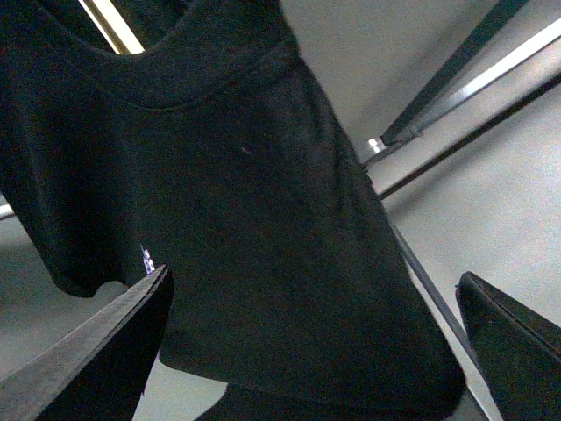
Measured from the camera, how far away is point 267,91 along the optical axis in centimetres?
11.6

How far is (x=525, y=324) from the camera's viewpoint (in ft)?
0.252

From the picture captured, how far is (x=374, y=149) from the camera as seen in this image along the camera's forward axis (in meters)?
0.732

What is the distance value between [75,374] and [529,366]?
0.091 m

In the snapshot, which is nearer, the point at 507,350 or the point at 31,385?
the point at 31,385

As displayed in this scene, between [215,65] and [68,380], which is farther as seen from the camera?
[215,65]

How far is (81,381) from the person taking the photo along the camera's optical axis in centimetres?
6.2

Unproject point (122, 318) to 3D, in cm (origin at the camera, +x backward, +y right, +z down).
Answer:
(-7.4, -3.4, 2.2)

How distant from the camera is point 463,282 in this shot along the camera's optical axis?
10.1cm

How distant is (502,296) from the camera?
0.284 feet

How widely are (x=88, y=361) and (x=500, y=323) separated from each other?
90 mm

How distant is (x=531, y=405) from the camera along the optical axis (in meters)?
0.075

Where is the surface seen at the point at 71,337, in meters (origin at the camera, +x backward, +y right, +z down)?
(-0.069, -0.042, 0.024)

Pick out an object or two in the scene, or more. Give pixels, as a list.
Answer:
- black clothes (237, 219)

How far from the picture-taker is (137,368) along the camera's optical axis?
0.080 meters

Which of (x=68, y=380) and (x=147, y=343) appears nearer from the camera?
(x=68, y=380)
